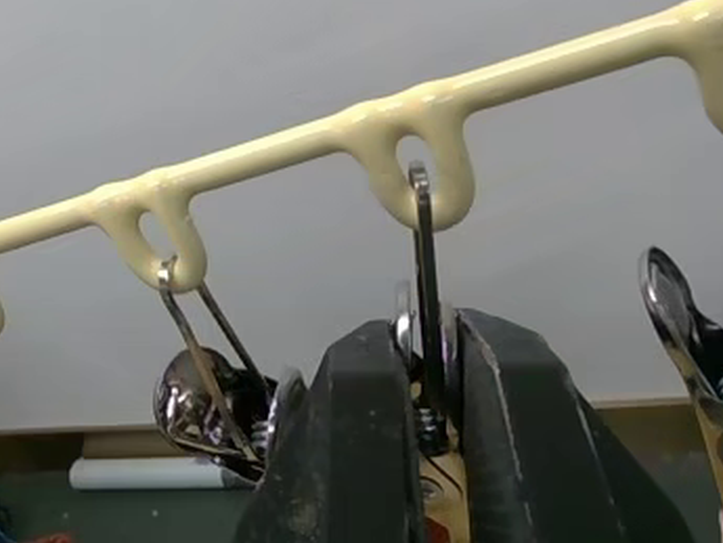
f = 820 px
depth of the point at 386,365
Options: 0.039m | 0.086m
0.086m
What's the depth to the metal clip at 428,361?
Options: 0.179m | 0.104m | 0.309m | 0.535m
0.104m
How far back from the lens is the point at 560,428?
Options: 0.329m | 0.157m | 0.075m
0.075m
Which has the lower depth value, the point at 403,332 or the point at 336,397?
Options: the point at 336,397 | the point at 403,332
the point at 336,397
